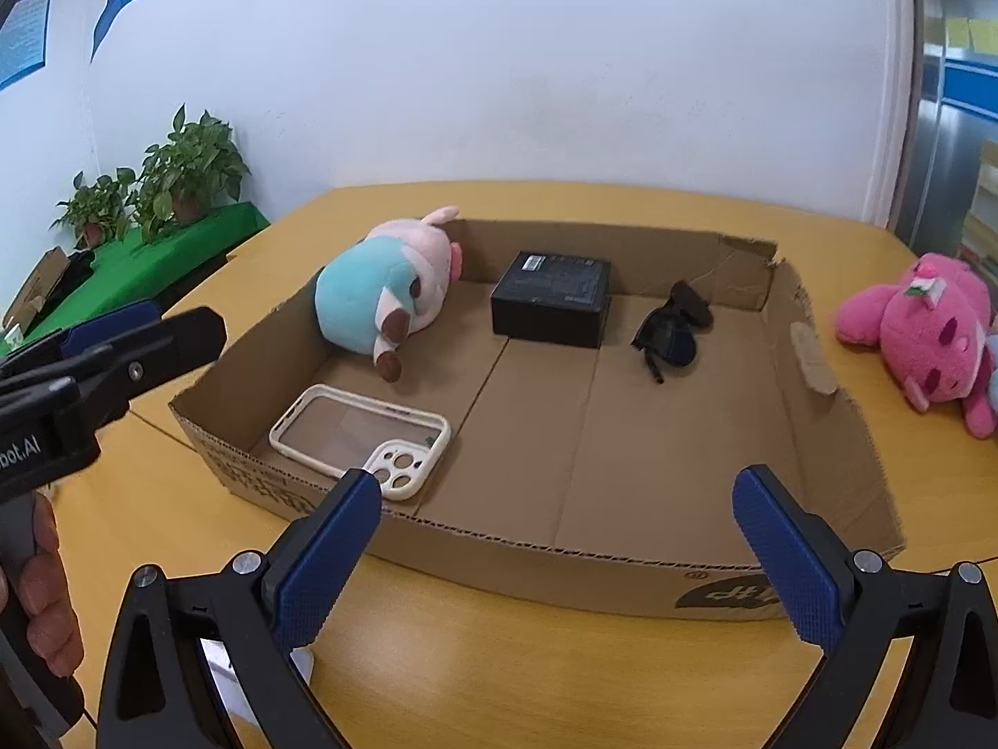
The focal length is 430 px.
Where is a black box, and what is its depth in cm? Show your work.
Location: (555, 298)
Edges: (492, 291), (608, 305)
Size in pixels = sqrt((608 - 492)^2 + (305 - 291)^2) = 117 px
Actual size: about 10.4 cm
Distance from the camera = focal length * actual size / size in pixels = 430 * 10.4 / 117 = 38.2 cm
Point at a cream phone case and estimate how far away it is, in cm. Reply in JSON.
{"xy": [360, 429], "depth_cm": 30.5}
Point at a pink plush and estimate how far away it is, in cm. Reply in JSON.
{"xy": [923, 332], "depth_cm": 28.2}
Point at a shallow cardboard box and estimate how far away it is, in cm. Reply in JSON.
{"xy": [819, 433], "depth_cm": 25.1}
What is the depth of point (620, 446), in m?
0.294
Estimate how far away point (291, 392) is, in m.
0.329
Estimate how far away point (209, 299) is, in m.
0.506
